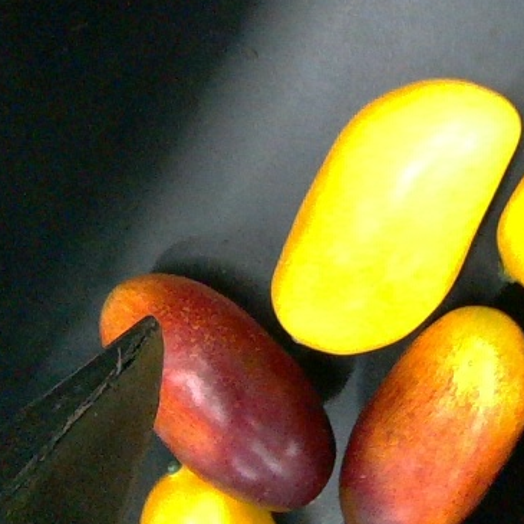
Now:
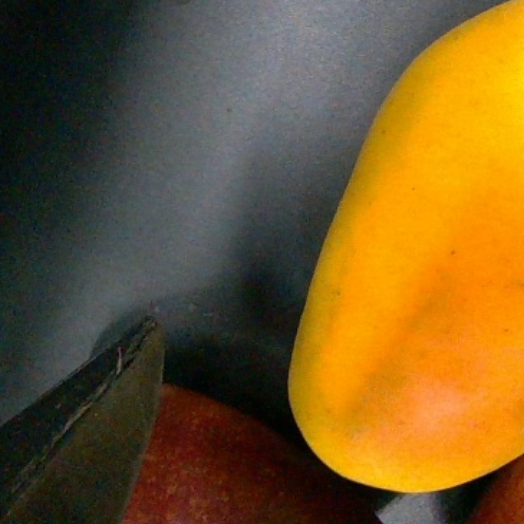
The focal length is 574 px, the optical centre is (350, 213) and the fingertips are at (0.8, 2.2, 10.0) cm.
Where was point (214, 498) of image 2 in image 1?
[218, 338]
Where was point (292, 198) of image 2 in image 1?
[293, 180]
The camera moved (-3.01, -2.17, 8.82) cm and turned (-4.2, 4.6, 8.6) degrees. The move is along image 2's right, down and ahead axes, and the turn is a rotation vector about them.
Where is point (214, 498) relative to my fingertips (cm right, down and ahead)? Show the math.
In image 1: (218, 338)
Lens distortion: small
With the camera's turn undone = (218, 338) rotated by (4.2, -4.6, -8.6) degrees = (188, 319)
Parallax in y = 319 - 498 = -179 px
Pixels from centre = 319 - 213 = 106 px
Depth = (focal length * move down - pixels from centre * move ahead) / parallax = (574 * (-2.17) - 106 * 8.82) / (-179) = (-1245.58 - 934.92) / (-179) = -2180.5 / (-179) = 12.2 cm
Right of the camera = (x - centre x) * depth / focal length = (214 - 350) * 12.2 / 574 = -2.9 cm
Down from the camera = (y - centre y) * depth / focal length = (498 - 213) * 12.2 / 574 = 6.1 cm
Offset = (right, down, depth) - fingertips = (-2.9, 6.1, 12.2) - (0.8, 2.2, 10.0) = (-3.7, 3.9, 2.2) cm
If I closed now, would that point be between the fingertips? no
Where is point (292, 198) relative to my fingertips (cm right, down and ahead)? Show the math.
In image 1: (293, 180)
Lens distortion: small
With the camera's turn undone = (293, 180) rotated by (4.2, -4.6, -8.6) degrees = (238, 150)
Parallax in x = 238 - 292 = -54 px
Pixels from centre = 238 - 350 = -112 px
Depth = (focal length * move right - pixels from centre * move ahead) / parallax = (574 * (-3.01) - (-112) * 8.82) / (-54) = (-1727.74 - (-987.84)) / (-54) = -739.9 / (-54) = 13.7 cm
Right of the camera = (x - centre x) * depth / focal length = (292 - 350) * 13.7 / 574 = -1.4 cm
Down from the camera = (y - centre y) * depth / focal length = (198 - 213) * 13.7 / 574 = -0.4 cm
Offset = (right, down, depth) - fingertips = (-1.4, -0.4, 13.7) - (0.8, 2.2, 10.0) = (-2.2, -2.6, 3.7) cm
If I closed now, would that point be between the fingertips? no
